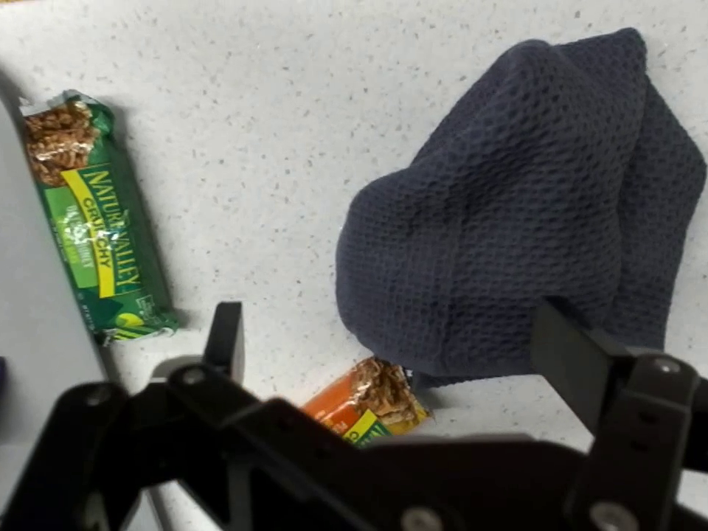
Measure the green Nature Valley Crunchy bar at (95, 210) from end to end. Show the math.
Physical span ≈ 12.7 cm
Edge pixels: (56, 98), (139, 336)
Span in the image = √((139 − 56)² + (336 − 98)²) = 252 px
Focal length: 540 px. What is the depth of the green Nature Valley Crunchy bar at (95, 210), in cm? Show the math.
Depth = focal length × physical span ÷ span in the image = 540 × 12.7 ÷ 252 = 27.2 cm
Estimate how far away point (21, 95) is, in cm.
27.2
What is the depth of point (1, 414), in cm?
32.8
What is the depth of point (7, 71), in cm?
26.9
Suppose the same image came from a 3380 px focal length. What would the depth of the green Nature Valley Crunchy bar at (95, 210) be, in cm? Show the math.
Depth = focal length × physical span ÷ span in the image = 3380 × 12.7 ÷ 252 = 170.3 cm
